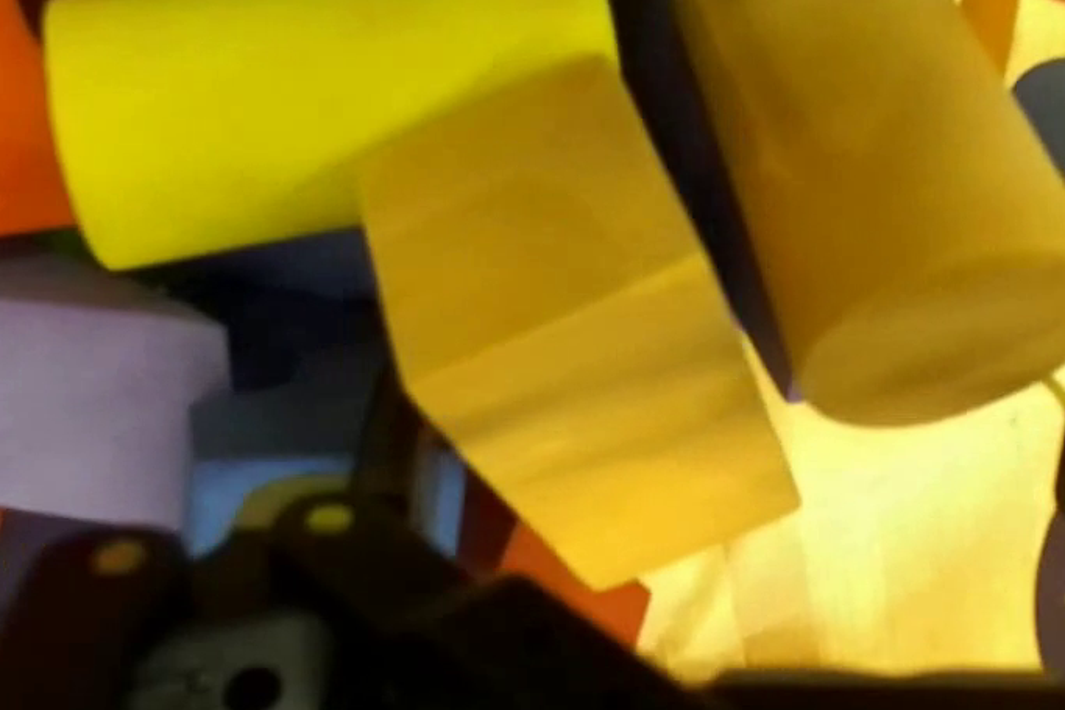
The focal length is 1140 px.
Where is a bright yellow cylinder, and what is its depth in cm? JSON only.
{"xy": [247, 111], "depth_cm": 14.9}
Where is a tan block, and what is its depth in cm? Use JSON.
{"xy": [574, 328], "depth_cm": 13.2}
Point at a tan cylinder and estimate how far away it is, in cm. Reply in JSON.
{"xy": [886, 141], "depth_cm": 13.5}
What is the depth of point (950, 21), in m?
0.150
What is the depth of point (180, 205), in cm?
15.2
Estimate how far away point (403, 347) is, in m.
0.136
